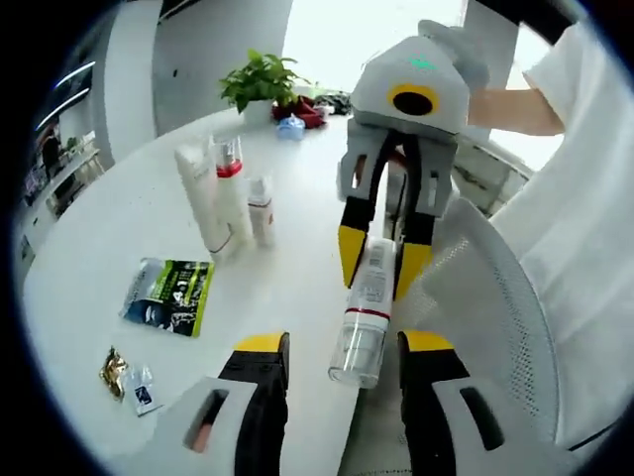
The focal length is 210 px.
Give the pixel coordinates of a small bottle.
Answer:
(262,208)

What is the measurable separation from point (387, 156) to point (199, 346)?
281 millimetres

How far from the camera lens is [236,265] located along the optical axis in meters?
0.279

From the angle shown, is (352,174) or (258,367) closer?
(258,367)

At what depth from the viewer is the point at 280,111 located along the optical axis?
2.661 feet

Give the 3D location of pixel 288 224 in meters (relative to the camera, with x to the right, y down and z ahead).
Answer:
(-0.086, -0.034, 0.359)

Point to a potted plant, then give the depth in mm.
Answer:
[260,84], 589 mm

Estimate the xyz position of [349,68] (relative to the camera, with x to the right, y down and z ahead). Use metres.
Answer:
(0.109, -1.731, 1.534)

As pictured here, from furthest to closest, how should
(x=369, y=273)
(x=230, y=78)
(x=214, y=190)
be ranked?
(x=230, y=78) > (x=214, y=190) > (x=369, y=273)

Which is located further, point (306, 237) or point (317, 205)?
point (317, 205)

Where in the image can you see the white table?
(119, 228)

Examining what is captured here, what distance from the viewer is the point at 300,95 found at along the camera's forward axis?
2.540 feet

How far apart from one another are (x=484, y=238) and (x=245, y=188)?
294 millimetres

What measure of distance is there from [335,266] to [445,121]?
246 millimetres

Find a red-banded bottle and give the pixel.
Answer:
(230, 187)

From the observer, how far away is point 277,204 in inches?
15.50

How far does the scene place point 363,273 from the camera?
0.148 metres

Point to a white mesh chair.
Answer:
(496, 297)

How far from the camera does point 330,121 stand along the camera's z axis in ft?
3.251

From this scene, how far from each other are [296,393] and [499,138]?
2701 mm

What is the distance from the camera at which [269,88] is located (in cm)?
62.3

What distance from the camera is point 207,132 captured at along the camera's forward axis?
714 millimetres

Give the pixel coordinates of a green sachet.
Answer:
(169, 293)
